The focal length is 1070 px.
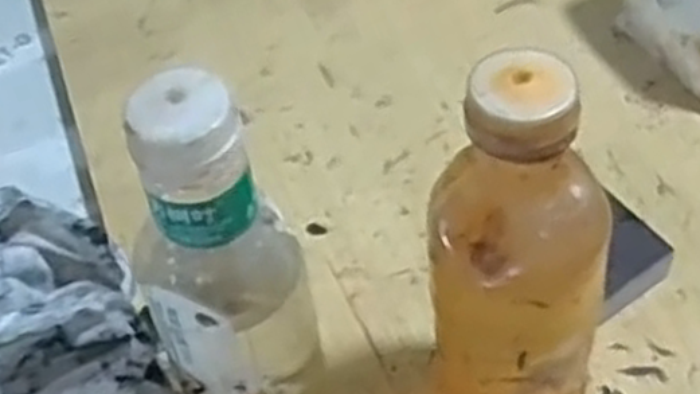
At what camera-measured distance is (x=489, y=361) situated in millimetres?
444

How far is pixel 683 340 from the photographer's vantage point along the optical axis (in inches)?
21.16

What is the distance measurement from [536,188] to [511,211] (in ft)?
0.042

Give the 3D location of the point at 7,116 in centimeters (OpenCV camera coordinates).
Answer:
(-21.6, -5.1, 69.5)

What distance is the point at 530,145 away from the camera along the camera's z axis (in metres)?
0.363

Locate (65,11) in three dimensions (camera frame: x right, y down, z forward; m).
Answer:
(-0.189, -0.123, 0.729)

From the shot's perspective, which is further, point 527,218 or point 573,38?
point 573,38

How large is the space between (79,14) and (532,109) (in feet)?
1.460

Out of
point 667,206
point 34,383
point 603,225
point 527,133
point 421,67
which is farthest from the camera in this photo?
point 421,67

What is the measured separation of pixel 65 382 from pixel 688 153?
36.8 centimetres

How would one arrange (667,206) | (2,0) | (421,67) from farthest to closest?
(2,0)
(421,67)
(667,206)

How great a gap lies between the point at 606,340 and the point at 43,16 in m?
0.431

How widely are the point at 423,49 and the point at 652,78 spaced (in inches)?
5.66

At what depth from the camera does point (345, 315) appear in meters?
0.556

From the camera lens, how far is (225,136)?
0.377 m

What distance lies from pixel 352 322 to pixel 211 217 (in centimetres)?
17.2

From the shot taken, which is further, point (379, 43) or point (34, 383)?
point (379, 43)

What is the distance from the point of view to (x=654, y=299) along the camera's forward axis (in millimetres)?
553

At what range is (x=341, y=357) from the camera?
542mm

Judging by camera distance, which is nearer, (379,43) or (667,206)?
(667,206)

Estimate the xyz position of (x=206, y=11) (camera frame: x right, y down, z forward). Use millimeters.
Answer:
(-95, -123, 717)

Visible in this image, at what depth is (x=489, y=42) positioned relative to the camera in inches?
26.78

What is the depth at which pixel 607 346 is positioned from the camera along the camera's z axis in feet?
1.772
